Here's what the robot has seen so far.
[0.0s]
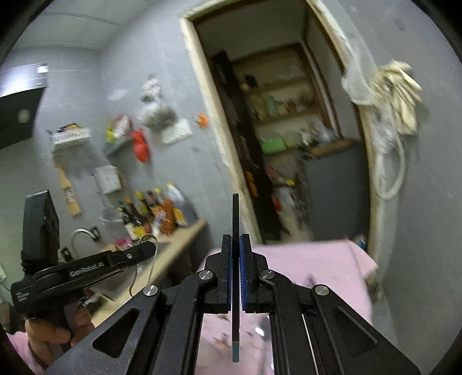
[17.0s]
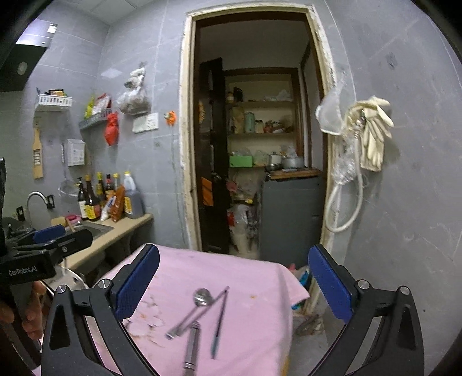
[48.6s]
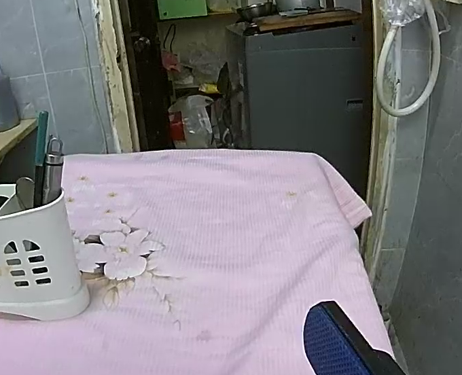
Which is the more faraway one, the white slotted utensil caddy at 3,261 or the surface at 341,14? I think the surface at 341,14.
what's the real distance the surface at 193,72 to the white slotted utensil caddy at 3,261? That's roughly 1.927 metres.
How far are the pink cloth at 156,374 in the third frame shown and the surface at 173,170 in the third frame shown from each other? 0.392 metres
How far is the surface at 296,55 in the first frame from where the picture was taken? The surface at 296,55 in the first frame sits about 1.465 metres away.
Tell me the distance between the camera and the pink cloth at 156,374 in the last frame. Looks like 0.332 metres.
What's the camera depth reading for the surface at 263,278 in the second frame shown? 0.428 metres from the camera.
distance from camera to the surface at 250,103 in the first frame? 1.837 metres, roughly.
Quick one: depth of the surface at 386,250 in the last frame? Depth: 1.242 metres.
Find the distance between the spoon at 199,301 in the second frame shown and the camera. It's 0.344 metres away.
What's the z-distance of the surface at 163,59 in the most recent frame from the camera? Depth: 1.943 metres.
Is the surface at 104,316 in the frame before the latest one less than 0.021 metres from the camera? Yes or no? no
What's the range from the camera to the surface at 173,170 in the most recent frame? The surface at 173,170 in the most recent frame sits about 0.674 metres away.
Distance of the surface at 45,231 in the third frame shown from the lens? It's roughly 0.349 metres from the lens.
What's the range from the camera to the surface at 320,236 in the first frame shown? It's roughly 1.180 metres from the lens.
